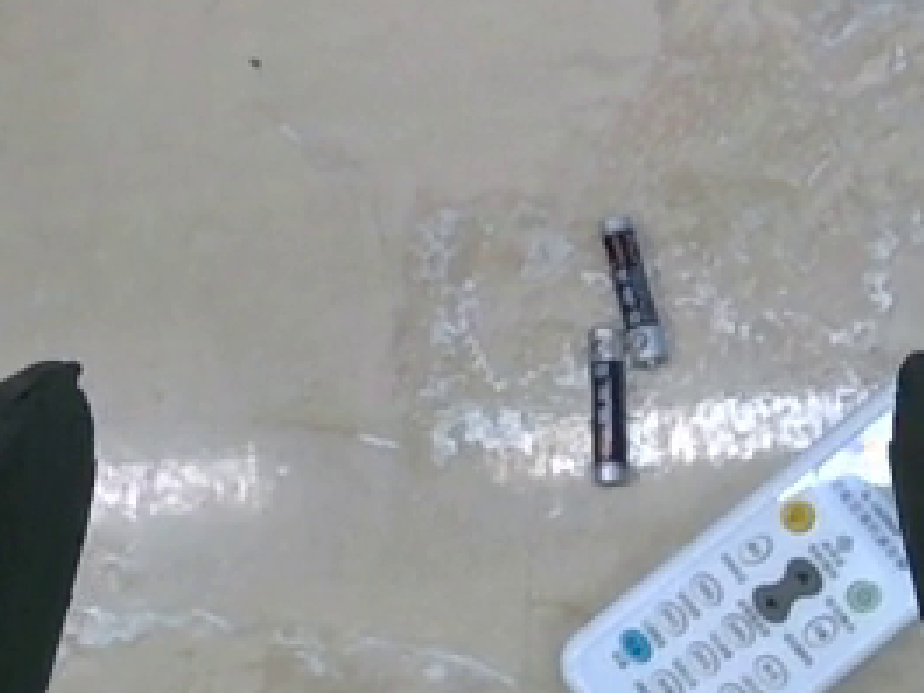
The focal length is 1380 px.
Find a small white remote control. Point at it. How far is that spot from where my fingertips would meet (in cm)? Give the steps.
Where the fingertips would meet: pixel (487, 394), depth ≈ 14.9 cm
Small white remote control: pixel (796, 589), depth ≈ 34.6 cm
Forward = object depth − fingertip depth = 34.6 − 14.9 = 19.7 cm
Right of the fingertips ≈ 7.6 cm
Down from the fingertips ≈ 7.3 cm
Straight-line distance = √(forward² + right² + down²) = √(19.7² + 7.6² + 7.3²) = 22.3 cm
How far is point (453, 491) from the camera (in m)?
0.39
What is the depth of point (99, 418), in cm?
40.8
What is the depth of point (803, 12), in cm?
41.2
